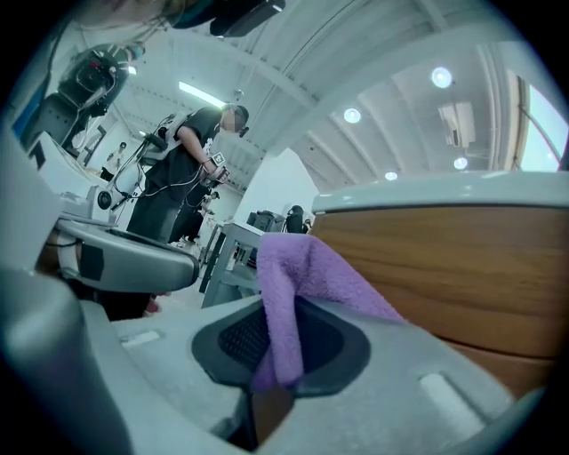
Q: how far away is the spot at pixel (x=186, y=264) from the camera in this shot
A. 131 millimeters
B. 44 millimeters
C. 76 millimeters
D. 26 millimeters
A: C. 76 millimeters
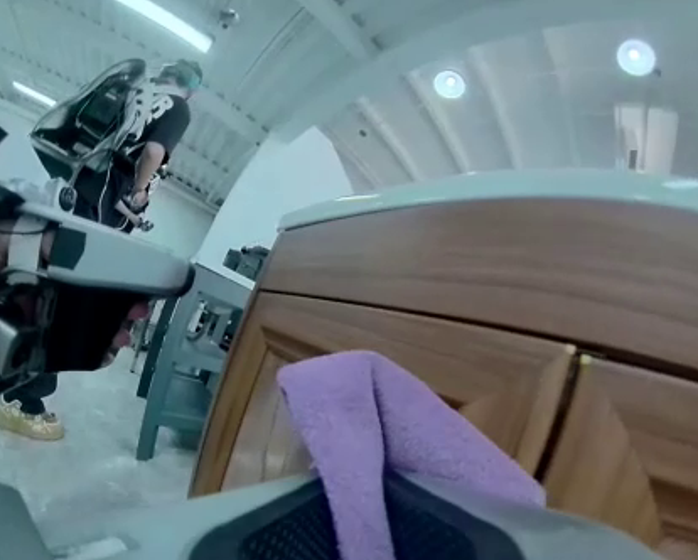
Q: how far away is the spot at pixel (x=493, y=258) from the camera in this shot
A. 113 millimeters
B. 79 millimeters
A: A. 113 millimeters
